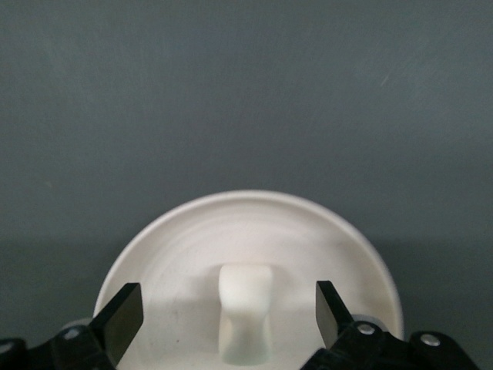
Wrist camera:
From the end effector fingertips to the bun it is 43 millimeters.
